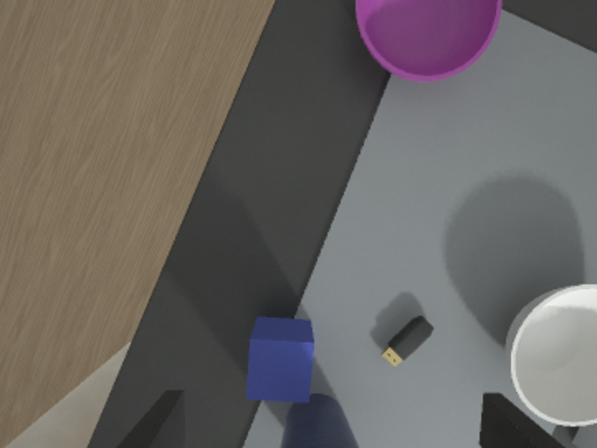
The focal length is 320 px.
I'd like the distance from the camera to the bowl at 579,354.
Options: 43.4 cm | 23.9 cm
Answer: 23.9 cm
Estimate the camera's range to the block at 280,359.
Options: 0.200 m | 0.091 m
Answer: 0.200 m
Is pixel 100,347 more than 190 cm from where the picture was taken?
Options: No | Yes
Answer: No
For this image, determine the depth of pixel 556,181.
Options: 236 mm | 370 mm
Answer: 236 mm
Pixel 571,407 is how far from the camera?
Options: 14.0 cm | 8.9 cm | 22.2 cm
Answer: 22.2 cm
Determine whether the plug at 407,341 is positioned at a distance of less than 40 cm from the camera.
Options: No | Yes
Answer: Yes
